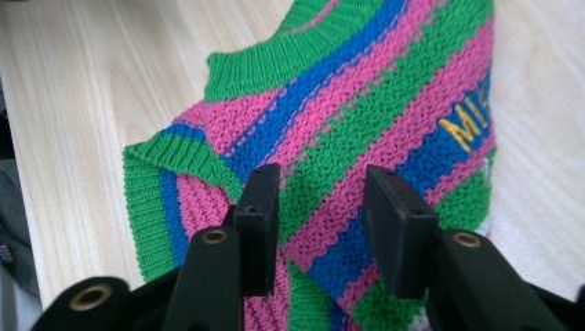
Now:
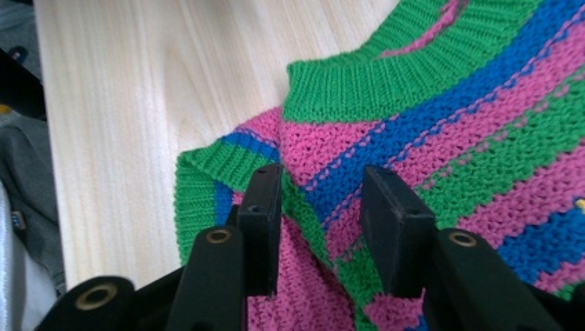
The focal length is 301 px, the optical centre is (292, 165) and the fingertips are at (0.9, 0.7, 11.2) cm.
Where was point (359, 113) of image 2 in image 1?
[264, 84]
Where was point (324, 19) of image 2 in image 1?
[242, 19]
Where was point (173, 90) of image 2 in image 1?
[119, 100]
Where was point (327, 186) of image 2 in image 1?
[245, 151]
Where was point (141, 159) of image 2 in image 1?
[97, 163]
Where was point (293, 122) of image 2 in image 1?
[211, 102]
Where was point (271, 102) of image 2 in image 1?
[202, 96]
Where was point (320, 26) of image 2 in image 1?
[239, 25]
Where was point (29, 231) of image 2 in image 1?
[17, 262]
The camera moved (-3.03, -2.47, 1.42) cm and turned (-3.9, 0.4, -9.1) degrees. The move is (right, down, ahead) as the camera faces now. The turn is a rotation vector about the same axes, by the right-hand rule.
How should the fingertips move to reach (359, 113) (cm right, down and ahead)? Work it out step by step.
Match in image 1: (264, 84)
Lens distortion: small
With the camera's turn undone = (264, 84) rotated by (3.9, -0.4, 9.1) degrees = (276, 58)
Shift in x = 276 - 359 = -83 px
Pixels from centre = 276 - 292 = -16 px
Depth = (focal length * move right - pixels from centre * move ahead) / shift = (301 * (-3.03) - (-16) * 1.42) / (-83) = (-912.03 - (-22.72)) / (-83) = -889.31 / (-83) = 10.7 cm
Right of the camera = (x - centre x) * depth / focal length = (359 - 292) * 10.7 / 301 = 2.4 cm
Down from the camera = (y - centre y) * depth / focal length = (113 - 165) * 10.7 / 301 = -1.8 cm
Offset = (right, down, depth) - fingertips = (2.4, -1.8, 10.7) - (0.9, 0.7, 11.2) = (1.5, -2.5, -0.5) cm
Is that point where the fingertips would close? no
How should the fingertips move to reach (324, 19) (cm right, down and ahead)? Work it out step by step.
Match in image 1: (242, 19)
Lens distortion: small
With the camera's turn undone = (242, 19) rotated by (3.9, -0.4, 9.1) degrees = (264, -14)
Shift in x = 264 - 324 = -60 px
Pixels from centre = 264 - 292 = -28 px
Depth = (focal length * move right - pixels from centre * move ahead) / shift = (301 * (-3.03) - (-28) * 1.42) / (-60) = (-912.03 - (-39.76)) / (-60) = -872.27 / (-60) = 14.5 cm
Right of the camera = (x - centre x) * depth / focal length = (324 - 292) * 14.5 / 301 = 1.5 cm
Down from the camera = (y - centre y) * depth / focal length = (19 - 165) * 14.5 / 301 = -7.0 cm
Offset = (right, down, depth) - fingertips = (1.5, -7.0, 14.5) - (0.9, 0.7, 11.2) = (0.6, -7.7, 3.3) cm
Is that point where the fingertips would close? no
